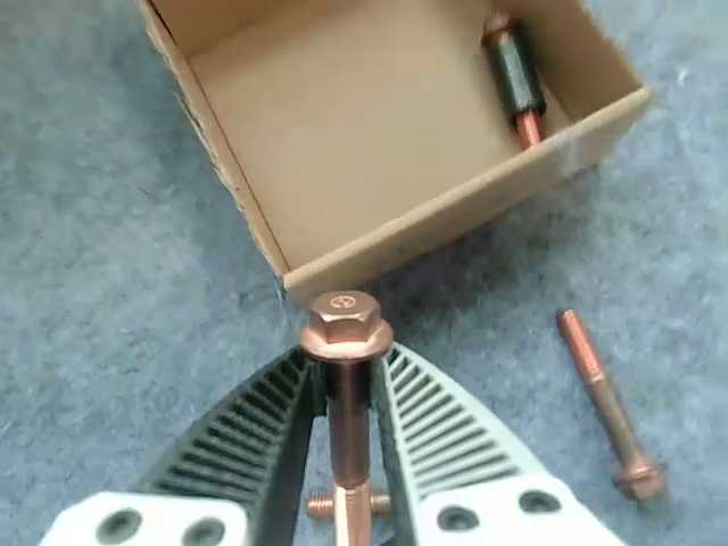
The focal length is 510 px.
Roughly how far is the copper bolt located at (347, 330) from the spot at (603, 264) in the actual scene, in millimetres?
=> Straight line: 149 mm.
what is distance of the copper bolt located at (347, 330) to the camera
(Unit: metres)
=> The depth is 0.114 m.
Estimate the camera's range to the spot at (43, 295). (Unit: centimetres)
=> The depth is 23.7 cm.
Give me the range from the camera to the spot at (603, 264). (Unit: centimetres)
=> It's about 21.8 cm away.
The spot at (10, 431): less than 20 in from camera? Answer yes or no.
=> yes
